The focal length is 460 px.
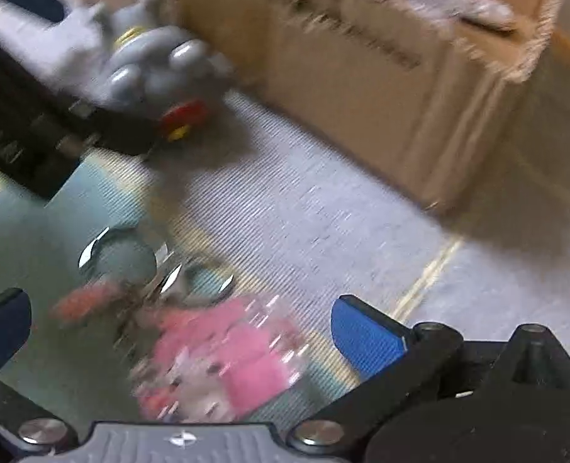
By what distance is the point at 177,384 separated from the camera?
146mm

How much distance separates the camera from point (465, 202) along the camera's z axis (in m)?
0.211

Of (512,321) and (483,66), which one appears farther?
(512,321)

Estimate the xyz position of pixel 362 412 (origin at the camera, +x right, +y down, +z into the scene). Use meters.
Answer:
(0.013, 0.028, 0.068)

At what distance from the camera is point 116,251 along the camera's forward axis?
0.168m

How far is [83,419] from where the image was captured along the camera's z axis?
0.438ft

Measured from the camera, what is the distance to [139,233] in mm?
174

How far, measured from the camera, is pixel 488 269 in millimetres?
193

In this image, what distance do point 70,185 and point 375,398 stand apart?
0.157 m

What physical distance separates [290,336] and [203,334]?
0.099 feet

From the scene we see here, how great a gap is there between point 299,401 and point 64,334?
84 millimetres

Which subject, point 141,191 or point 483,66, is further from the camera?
point 141,191

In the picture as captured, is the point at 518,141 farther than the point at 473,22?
No

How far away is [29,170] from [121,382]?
0.075 metres

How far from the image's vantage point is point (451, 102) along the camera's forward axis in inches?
6.19

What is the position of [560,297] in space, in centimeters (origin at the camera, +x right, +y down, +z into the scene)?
(13.1, 3.3, 19.1)

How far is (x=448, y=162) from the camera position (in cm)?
17.5

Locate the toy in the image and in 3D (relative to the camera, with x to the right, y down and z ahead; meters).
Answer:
(148, 64), at (-0.052, -0.066, 0.171)

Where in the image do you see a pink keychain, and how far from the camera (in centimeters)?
(223, 360), 15.4 centimeters
